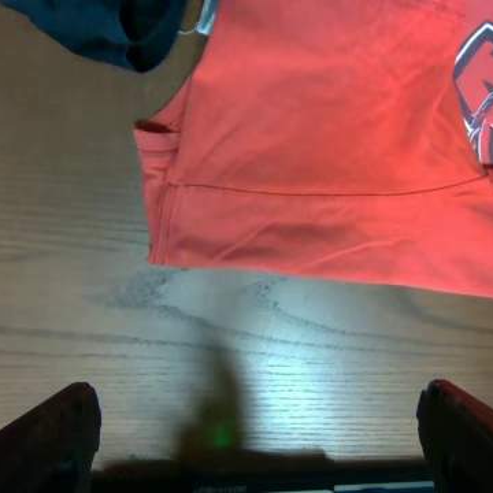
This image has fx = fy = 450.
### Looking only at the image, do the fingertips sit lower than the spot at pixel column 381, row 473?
No.

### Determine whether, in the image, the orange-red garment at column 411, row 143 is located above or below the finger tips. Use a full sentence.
In the image, the orange-red garment at column 411, row 143 is above the finger tips.

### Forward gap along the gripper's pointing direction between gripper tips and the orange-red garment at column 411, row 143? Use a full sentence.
The axial distance from the jaws to the orange-red garment is 247 millimetres.

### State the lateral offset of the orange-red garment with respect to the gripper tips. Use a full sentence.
The horizontal offset in the image from the tool tip to the orange-red garment is 108 millimetres to the right.

